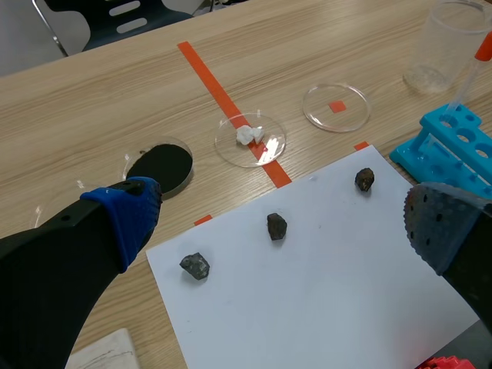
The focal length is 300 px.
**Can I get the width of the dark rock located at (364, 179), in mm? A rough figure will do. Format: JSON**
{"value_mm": 22}

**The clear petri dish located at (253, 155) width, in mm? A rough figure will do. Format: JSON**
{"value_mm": 91}

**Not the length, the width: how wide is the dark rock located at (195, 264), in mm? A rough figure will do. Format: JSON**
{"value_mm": 20}

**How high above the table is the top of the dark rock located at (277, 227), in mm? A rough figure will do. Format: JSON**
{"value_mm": 19}

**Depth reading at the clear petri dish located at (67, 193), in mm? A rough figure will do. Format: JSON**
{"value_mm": 355}

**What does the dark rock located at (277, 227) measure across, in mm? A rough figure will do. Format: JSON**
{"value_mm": 20}

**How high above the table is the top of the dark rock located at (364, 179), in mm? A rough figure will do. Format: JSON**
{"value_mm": 22}

